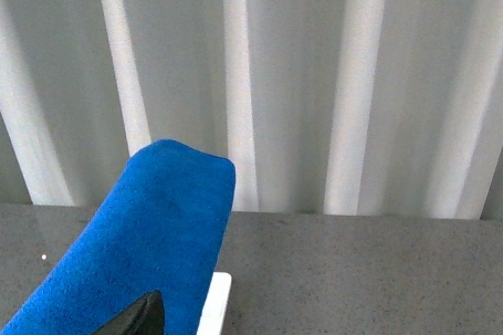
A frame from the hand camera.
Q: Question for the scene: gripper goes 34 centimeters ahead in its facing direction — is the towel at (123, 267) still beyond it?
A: no
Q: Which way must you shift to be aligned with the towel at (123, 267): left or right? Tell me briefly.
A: Left, judging by the image.
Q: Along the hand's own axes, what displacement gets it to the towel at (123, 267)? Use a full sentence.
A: The gripper should go 12.7 centimeters to the left, 10.9 centimeters down and 16.5 centimeters forward.
